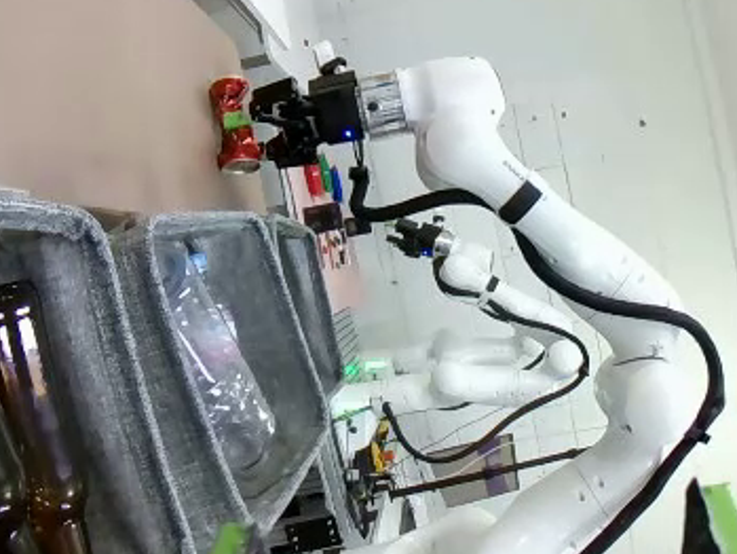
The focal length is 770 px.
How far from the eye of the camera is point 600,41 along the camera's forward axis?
141.40 inches

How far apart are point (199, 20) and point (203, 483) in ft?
2.363

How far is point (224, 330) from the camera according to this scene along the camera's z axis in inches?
28.83

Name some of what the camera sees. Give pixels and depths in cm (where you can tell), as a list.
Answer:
- red can [227, 121]: 97.3 cm
- clear plastic bottle [222, 358]

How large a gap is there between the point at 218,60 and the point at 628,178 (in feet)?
9.601

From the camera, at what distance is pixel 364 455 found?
2420 mm

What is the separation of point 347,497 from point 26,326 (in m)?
1.952

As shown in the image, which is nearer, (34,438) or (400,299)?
(34,438)

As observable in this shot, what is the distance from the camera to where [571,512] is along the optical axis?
2.789 feet

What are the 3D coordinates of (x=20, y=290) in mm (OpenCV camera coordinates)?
(-172, 5, 352)

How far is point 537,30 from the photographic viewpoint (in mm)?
3631

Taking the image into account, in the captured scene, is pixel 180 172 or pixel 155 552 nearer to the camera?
pixel 155 552

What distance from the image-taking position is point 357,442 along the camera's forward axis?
245.7 cm

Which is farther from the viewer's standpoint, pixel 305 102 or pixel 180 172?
pixel 305 102

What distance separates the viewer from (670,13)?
3.542m

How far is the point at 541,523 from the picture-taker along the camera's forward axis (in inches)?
34.03

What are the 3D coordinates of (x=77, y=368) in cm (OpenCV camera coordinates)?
(-16.0, 4.8, 39.8)

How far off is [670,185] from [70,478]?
3626mm
